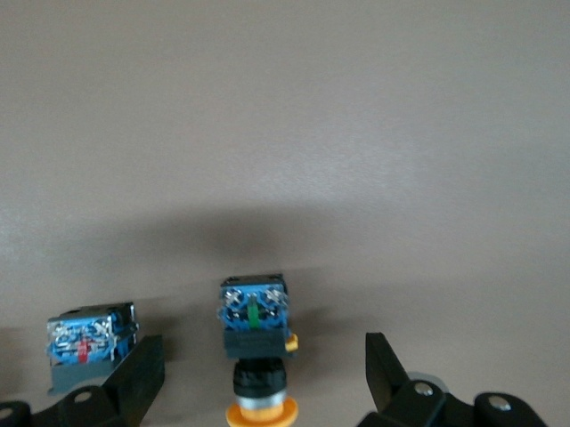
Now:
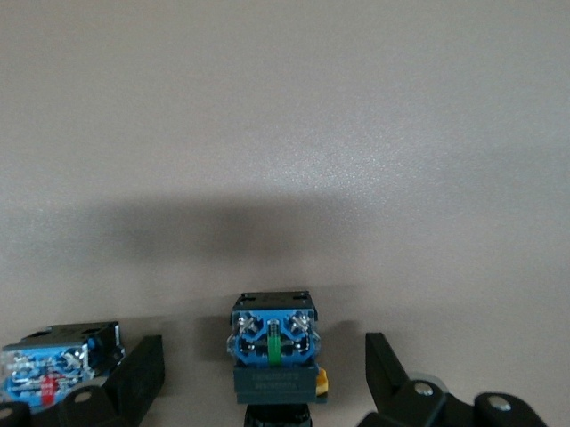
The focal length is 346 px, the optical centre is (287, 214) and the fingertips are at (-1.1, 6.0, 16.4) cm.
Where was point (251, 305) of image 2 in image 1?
[235, 283]
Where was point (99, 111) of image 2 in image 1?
[113, 136]
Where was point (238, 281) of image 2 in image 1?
[227, 266]
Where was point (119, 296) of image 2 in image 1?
[134, 281]
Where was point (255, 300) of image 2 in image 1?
[238, 280]
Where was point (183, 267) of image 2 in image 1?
[183, 258]
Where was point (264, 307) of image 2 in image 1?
[245, 284]
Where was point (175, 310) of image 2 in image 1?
[177, 290]
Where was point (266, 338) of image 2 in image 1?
[247, 307]
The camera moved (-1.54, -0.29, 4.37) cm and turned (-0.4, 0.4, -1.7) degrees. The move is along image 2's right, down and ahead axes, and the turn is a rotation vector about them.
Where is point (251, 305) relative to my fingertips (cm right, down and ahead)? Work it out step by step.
Same point in image 1: (235, 283)
Lens distortion: small
Corrected for the turn = (235, 283) rotated by (0.4, -0.4, 1.7) degrees = (231, 279)
Disparity in y = 279 − 305 = -26 px
Pixels from centre = 279 − 214 = 65 px
Depth = (focal length × move down − pixels from centre × move ahead) ÷ disparity = (346 × (-0.29) − 65 × 4.37) ÷ (-26) = (-100.34 − 284.05) ÷ (-26) = -384.39 ÷ (-26) = 14.8 cm
Right of the camera = (x − centre x) × depth ÷ focal length = (251 − 287) × 14.8 ÷ 346 = -1.5 cm
Down from the camera = (y − centre y) × depth ÷ focal length = (305 − 214) × 14.8 ÷ 346 = 3.9 cm
Offset = (right, down, depth) − fingertips = (-1.5, 3.9, 14.8) − (-1.1, 6.0, 16.4) = (-0.4, -2.1, -1.6) cm
Between the fingers? no
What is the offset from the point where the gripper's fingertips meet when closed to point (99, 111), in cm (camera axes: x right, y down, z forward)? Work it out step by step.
Same point in image 1: (113, 136)
Lens distortion: small
Corrected for the turn = (113, 136) rotated by (0.4, -0.4, 1.7) degrees = (112, 128)
Disparity in y = 128 − 111 = 17 px
Pixels from centre = 128 − 214 = -86 px
Depth = (focal length × move down − pixels from centre × move ahead) ÷ disparity = (346 × (-0.29) − (-86) × 4.37) ÷ 17 = (-100.34 − (-375.82)) ÷ 17 = 275.48 ÷ 17 = 16.2 cm
Right of the camera = (x − centre x) × depth ÷ focal length = (99 − 287) × 16.2 ÷ 346 = -8.8 cm
Down from the camera = (y − centre y) × depth ÷ focal length = (111 − 214) × 16.2 ÷ 346 = -4.8 cm
Offset = (right, down, depth) − fingertips = (-8.8, -4.8, 16.2) − (-1.1, 6.0, 16.4) = (-7.7, -10.8, -0.2) cm
Between the fingers? no
